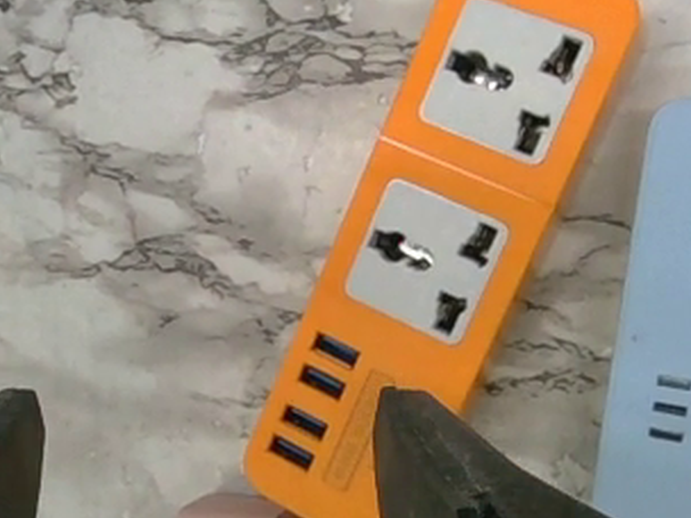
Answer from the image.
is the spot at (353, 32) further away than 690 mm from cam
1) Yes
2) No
2
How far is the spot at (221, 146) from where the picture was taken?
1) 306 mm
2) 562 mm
1
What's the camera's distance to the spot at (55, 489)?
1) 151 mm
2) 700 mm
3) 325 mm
3
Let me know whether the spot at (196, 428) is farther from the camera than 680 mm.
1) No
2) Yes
1
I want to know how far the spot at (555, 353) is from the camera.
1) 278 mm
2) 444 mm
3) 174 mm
1
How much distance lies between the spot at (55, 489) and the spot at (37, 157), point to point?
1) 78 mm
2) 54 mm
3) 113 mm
3
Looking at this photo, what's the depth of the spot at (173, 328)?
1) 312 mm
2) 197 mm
1
